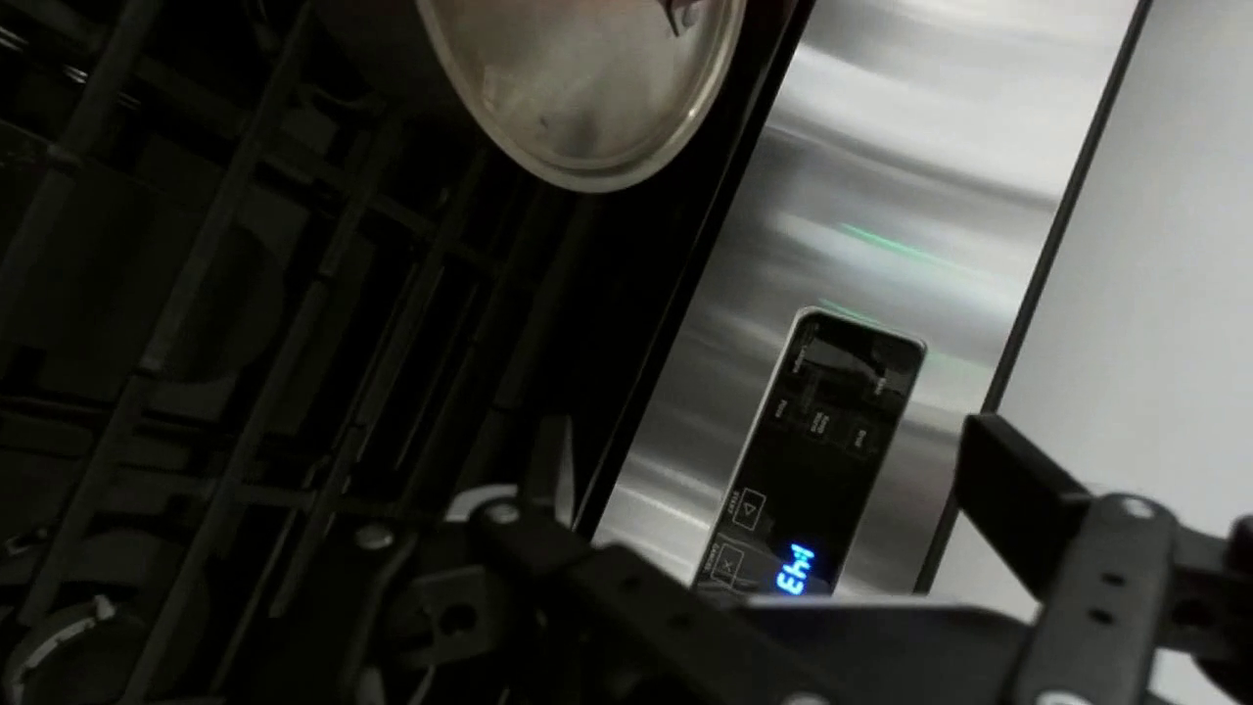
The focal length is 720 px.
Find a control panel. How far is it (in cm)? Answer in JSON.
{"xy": [832, 442], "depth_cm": 36.8}
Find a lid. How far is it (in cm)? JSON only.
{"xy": [598, 97], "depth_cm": 29.0}
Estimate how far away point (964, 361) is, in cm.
35.0
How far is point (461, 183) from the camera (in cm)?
36.8
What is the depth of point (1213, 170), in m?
0.383
